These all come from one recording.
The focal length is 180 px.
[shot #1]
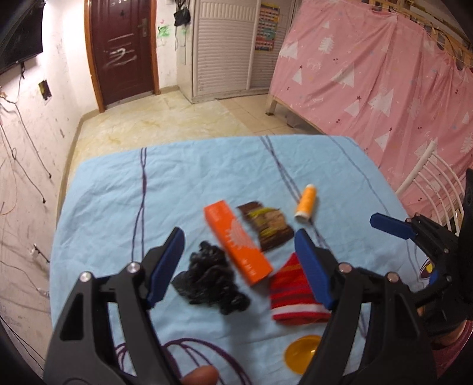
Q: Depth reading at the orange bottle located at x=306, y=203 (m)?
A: 0.217
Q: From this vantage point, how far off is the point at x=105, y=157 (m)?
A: 0.248
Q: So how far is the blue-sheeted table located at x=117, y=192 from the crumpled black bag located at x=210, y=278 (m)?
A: 0.172
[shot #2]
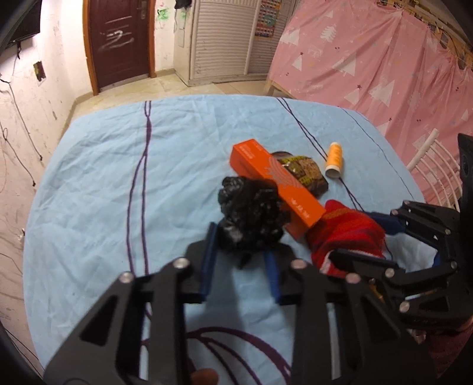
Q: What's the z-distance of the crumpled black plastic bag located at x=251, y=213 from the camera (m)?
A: 0.103
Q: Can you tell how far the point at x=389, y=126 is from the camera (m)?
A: 0.910
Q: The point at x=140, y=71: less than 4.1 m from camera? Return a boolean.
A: true
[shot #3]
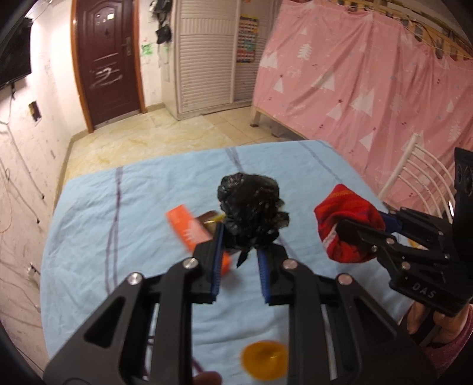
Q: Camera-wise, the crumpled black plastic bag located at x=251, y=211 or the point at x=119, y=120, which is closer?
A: crumpled black plastic bag located at x=251, y=211
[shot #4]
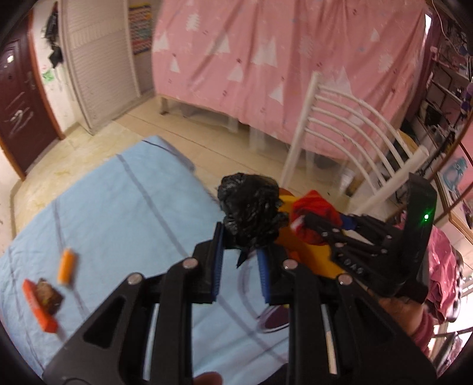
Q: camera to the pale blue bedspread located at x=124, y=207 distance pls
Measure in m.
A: 0.218
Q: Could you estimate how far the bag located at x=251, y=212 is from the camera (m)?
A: 0.097
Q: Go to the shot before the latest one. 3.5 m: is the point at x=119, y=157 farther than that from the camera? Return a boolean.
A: false
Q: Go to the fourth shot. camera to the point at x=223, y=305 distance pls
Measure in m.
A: 0.156
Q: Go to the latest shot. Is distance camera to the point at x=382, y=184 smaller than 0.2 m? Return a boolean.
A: false
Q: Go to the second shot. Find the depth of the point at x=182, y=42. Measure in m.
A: 1.493
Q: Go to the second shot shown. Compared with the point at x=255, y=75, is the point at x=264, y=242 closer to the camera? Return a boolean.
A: true
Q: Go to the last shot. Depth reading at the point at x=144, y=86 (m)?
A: 1.854
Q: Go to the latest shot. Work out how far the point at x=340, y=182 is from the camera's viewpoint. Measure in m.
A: 1.311
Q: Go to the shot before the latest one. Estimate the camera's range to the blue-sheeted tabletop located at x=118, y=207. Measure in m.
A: 0.220
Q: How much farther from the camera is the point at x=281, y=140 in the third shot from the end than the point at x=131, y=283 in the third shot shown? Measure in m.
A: 0.147
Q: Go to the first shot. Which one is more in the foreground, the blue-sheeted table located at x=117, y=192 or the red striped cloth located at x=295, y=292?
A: red striped cloth
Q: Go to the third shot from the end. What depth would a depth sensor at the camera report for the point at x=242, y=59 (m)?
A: 1.867
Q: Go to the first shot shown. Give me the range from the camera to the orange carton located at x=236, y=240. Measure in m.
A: 0.167
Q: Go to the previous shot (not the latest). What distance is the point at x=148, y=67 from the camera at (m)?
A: 1.791
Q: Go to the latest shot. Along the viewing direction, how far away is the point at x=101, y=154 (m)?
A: 1.329
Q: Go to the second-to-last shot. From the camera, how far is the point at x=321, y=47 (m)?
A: 1.042
